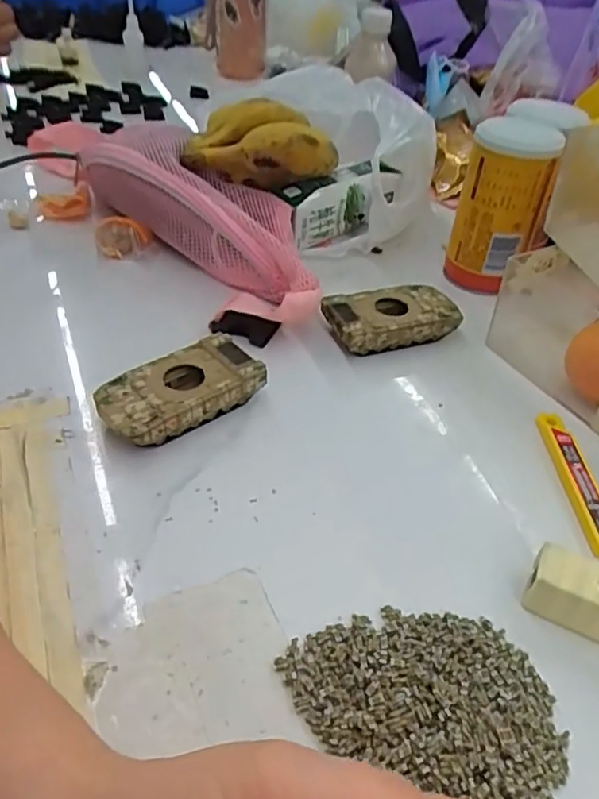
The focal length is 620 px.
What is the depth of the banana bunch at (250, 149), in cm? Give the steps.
Endpoints: (206, 126), (336, 168)
True size: about 11.3 cm
Size in the image = sqrt((336 - 206)^2 + (168 - 126)^2) = 137 px
Depth = focal length * true size / size in the image = 620 * 11.3 / 137 = 51.1 cm
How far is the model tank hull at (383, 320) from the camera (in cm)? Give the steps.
Endpoints: (329, 329), (460, 310)
True size: about 9.7 cm
Size in the image = sqrt((460 - 329)^2 + (329 - 310)^2) = 132 px
Depth = focal length * true size / size in the image = 620 * 9.7 / 132 = 45.6 cm
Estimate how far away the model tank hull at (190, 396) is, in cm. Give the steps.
Endpoints: (106, 428), (251, 357)
True size: about 9.8 cm
Size in the image = sqrt((251 - 106)^2 + (428 - 357)^2) = 161 px
Depth = focal length * true size / size in the image = 620 * 9.8 / 161 = 37.7 cm
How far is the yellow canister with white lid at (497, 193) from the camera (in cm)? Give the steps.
Endpoints: (525, 119), (483, 294)
True size: about 14.3 cm
Size in the image = sqrt((525 - 483)^2 + (294 - 119)^2) = 180 px
Depth = focal length * true size / size in the image = 620 * 14.3 / 180 = 49.3 cm
